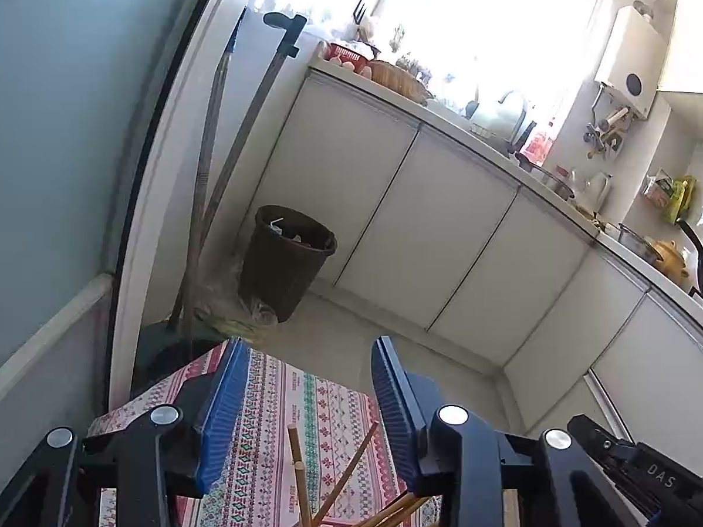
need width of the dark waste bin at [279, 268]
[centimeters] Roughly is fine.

around 22 cm

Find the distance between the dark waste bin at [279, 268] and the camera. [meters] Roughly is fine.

around 1.01 m

